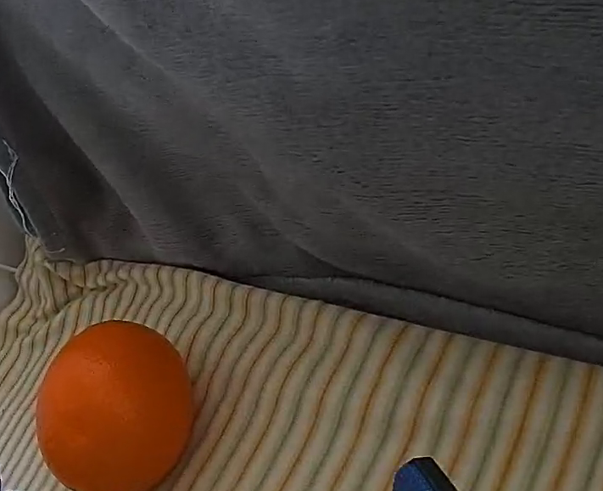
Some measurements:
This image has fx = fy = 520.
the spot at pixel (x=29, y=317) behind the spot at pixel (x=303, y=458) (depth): 4.0 inches.
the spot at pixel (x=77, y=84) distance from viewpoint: 7.3 inches.
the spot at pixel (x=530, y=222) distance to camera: 5.4 inches.
